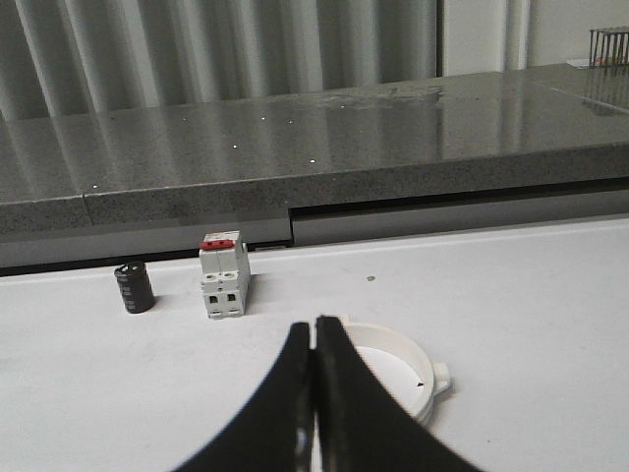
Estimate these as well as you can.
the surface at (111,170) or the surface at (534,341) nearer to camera surface at (534,341)
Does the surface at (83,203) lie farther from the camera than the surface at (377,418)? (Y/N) Y
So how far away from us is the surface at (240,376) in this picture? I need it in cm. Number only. 39.8
